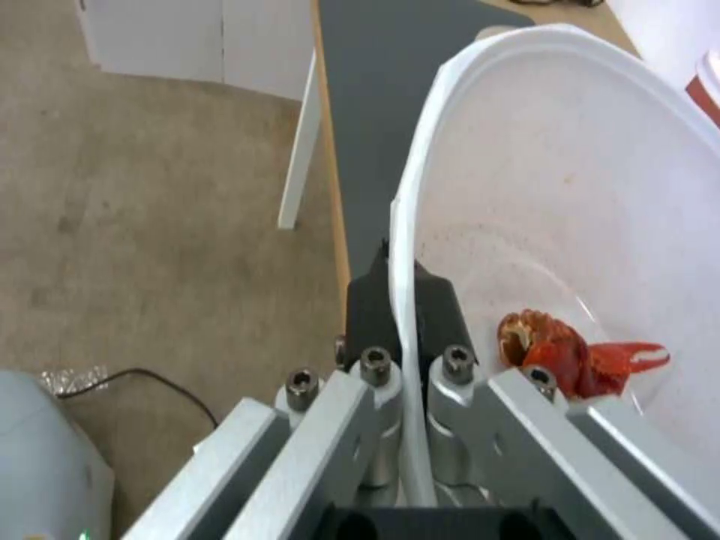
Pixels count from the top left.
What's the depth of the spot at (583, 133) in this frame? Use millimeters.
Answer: Approximately 185 millimeters.
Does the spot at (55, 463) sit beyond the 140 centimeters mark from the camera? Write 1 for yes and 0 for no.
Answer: 0
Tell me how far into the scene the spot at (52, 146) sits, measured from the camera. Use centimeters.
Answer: The camera is 109.0 centimeters from the spot at (52, 146).
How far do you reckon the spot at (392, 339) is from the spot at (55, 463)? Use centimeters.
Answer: Roughly 74.7 centimeters.
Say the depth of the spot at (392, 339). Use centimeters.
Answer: Close to 10.1 centimeters.
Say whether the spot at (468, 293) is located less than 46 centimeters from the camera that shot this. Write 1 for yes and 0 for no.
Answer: 1
